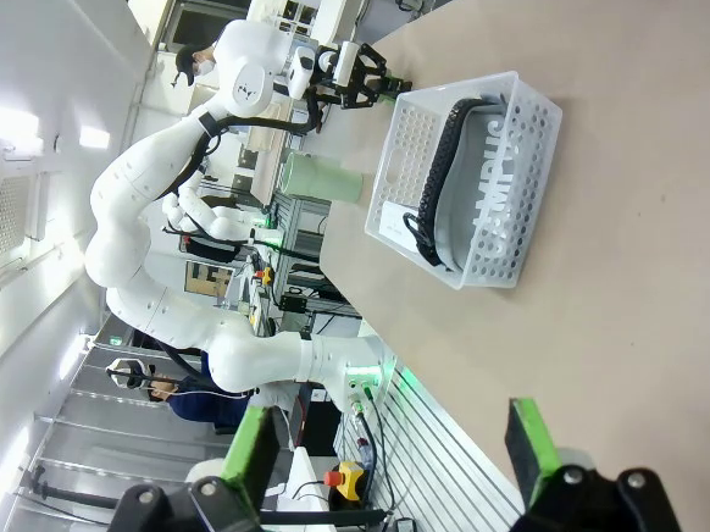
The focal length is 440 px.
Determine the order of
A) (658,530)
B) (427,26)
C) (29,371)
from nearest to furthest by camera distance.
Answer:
(658,530) < (427,26) < (29,371)

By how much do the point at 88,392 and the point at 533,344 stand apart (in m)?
4.267

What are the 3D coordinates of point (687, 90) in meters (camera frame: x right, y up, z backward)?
(0.260, 0.140, -0.257)

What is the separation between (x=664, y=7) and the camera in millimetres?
274

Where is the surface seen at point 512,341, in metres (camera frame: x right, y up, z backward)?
(0.161, -0.076, -0.426)

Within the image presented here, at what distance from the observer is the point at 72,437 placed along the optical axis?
3059 millimetres

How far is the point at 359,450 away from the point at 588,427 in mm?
793

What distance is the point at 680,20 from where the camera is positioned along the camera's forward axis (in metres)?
0.259

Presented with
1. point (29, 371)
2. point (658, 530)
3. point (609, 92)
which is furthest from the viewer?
point (29, 371)

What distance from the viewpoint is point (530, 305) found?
0.411m

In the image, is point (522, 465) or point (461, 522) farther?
point (461, 522)

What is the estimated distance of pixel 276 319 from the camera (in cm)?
269.6

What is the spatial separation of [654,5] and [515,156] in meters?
0.209

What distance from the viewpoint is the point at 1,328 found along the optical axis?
7.087 feet

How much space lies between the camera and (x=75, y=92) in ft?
8.948

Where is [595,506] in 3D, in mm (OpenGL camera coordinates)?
(67, -67, -97)

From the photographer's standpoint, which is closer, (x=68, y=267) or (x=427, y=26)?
(x=427, y=26)

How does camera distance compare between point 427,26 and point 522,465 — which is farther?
point 427,26

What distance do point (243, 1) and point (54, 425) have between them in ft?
15.374

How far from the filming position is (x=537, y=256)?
1.353ft

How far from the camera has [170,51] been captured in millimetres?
4281

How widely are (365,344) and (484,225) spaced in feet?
2.191

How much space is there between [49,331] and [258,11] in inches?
127.76
